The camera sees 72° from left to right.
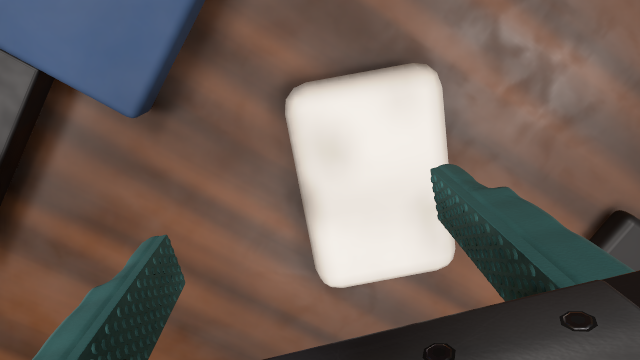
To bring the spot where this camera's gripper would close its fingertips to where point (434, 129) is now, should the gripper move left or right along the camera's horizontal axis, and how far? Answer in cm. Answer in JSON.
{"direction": "right", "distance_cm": 7.0}

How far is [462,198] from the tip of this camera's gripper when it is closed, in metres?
0.068

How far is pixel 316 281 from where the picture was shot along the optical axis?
0.985ft

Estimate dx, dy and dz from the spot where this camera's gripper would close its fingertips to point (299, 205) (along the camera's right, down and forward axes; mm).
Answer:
(-7, -3, 98)

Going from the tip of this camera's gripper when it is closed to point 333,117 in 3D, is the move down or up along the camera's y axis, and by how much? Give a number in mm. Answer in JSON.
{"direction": "up", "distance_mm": 53}

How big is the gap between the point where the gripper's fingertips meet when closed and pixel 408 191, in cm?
8.9

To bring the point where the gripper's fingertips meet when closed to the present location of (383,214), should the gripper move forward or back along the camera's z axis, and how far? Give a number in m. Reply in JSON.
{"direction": "forward", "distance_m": 0.071}

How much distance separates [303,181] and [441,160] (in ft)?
0.260

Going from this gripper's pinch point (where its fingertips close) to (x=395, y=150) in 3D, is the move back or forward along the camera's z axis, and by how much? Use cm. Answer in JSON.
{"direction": "forward", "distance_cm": 5.9}

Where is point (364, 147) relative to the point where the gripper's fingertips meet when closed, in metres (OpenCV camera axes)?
(0.031, -0.038, 0.058)

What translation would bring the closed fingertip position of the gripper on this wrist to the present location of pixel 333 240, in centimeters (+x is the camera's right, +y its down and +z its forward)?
(1.4, 1.6, 7.4)

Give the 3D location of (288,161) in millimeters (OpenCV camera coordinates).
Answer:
(-20, -11, 273)

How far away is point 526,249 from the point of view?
0.106 meters

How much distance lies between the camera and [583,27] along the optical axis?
0.260 metres

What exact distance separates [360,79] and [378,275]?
0.118 m

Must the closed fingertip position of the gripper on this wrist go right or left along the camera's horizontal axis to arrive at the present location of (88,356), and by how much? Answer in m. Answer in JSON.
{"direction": "left", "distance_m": 0.053}

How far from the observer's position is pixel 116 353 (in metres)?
0.126

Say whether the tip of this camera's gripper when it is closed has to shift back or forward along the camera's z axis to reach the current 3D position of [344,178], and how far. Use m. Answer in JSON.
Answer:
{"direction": "forward", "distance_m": 0.062}

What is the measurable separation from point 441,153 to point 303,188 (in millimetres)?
81

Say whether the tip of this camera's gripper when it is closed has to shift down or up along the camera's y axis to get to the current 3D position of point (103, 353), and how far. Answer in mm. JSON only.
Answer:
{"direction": "down", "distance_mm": 27}
